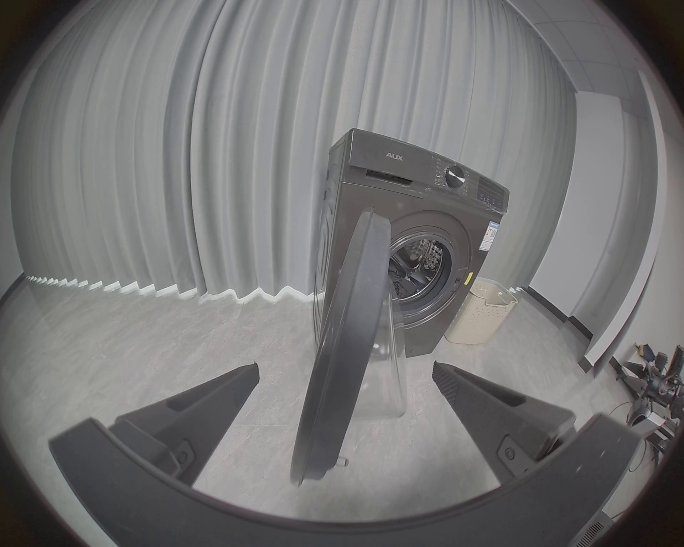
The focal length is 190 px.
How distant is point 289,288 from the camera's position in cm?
114.0

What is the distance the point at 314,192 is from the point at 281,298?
65.7cm

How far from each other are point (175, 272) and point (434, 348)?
1.500 m

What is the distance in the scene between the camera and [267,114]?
0.627 m

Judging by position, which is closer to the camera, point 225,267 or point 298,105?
point 298,105

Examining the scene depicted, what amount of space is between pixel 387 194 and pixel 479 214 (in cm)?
33.7

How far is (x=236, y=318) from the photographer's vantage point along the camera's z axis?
0.902 meters

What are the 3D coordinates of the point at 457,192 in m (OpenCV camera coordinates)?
(0.322, -0.223, 0.438)

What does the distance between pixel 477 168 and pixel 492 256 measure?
84.3 centimetres

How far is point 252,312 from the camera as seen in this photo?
96.6 centimetres

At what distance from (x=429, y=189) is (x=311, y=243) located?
0.677m

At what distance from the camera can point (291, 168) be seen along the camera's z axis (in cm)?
79.2

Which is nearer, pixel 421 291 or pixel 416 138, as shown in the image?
pixel 421 291

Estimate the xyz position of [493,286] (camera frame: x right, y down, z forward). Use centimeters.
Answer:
(100.9, 9.1, 100.8)

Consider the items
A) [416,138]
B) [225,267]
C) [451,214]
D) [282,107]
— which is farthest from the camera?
[225,267]

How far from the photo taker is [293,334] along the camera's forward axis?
891mm

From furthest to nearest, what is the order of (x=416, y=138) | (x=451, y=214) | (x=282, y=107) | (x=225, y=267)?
(x=225, y=267) → (x=416, y=138) → (x=282, y=107) → (x=451, y=214)

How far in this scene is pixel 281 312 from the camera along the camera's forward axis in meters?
1.011

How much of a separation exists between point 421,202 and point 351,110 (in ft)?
2.132

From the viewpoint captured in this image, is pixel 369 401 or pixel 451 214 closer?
pixel 451 214

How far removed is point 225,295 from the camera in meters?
1.039

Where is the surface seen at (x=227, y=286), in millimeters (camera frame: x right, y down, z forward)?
(-711, 88, 1052)

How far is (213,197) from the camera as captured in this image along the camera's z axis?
77.5 centimetres
